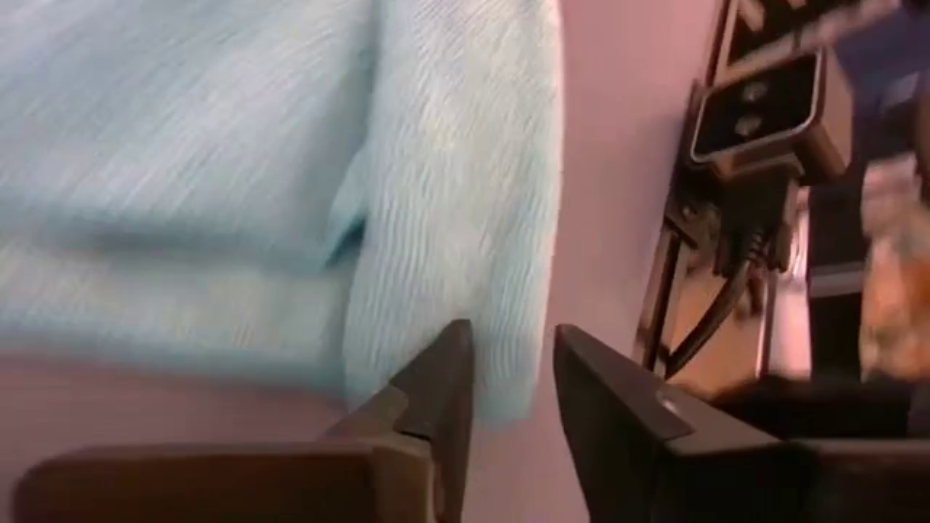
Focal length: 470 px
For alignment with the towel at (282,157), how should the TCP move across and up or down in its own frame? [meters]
left by 0.052 meters, then up by 0.042 meters

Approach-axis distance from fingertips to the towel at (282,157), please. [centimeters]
about 1.0 centimeters

